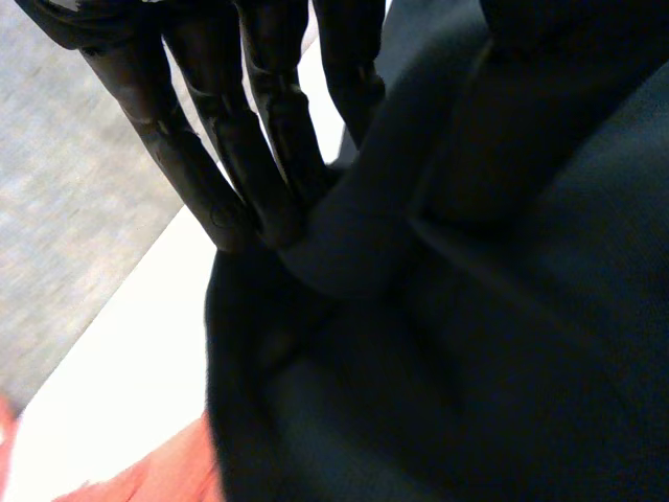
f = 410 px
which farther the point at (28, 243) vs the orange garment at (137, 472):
the point at (28, 243)
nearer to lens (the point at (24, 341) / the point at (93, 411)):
the point at (93, 411)
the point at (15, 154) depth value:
16.8 in
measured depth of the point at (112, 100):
18.9 in
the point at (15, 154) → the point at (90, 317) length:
7.5 in
